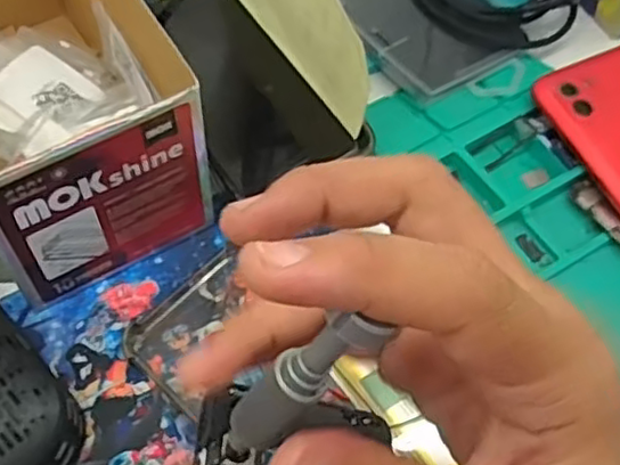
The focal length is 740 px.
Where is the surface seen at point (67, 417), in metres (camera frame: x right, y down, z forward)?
(-0.100, 0.076, 0.292)

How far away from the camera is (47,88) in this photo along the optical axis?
382 millimetres

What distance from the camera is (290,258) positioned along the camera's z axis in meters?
0.15

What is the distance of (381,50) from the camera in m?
0.42

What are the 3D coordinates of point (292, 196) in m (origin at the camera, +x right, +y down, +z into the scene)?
(-0.005, -0.009, 0.198)

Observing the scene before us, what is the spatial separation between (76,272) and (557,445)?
0.745 ft

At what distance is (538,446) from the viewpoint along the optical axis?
0.596ft

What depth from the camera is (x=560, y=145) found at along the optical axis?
1.284 feet

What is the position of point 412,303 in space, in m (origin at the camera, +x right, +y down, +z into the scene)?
(0.021, 0.015, 0.156)

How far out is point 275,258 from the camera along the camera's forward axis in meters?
0.15

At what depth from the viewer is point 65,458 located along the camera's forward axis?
0.28 meters

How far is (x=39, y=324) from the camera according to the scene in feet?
1.08

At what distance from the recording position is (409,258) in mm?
157
